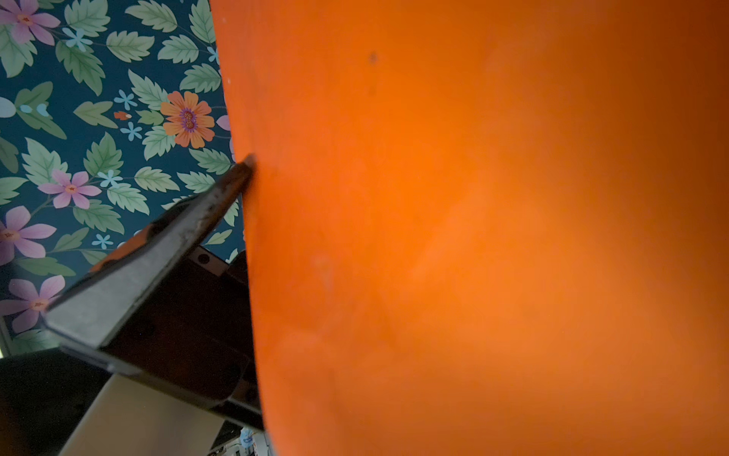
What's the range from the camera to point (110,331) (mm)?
Depth: 87 millimetres.
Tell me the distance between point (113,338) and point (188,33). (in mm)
630 millimetres or so.
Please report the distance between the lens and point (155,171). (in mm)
Roughly 513 millimetres.
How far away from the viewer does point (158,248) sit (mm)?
Looks like 81 millimetres.
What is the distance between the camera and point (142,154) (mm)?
496 millimetres from the camera.
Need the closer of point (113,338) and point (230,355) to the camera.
Point (113,338) is nearer the lens.
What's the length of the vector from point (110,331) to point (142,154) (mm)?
About 577 millimetres apart.
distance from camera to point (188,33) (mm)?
Roughly 499 millimetres from the viewpoint.
